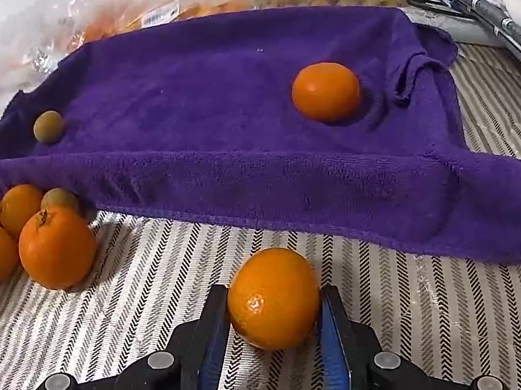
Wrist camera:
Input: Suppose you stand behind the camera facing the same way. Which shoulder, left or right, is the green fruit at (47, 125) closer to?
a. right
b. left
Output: b. left
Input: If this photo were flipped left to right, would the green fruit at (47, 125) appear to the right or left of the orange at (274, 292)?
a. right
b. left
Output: a. right
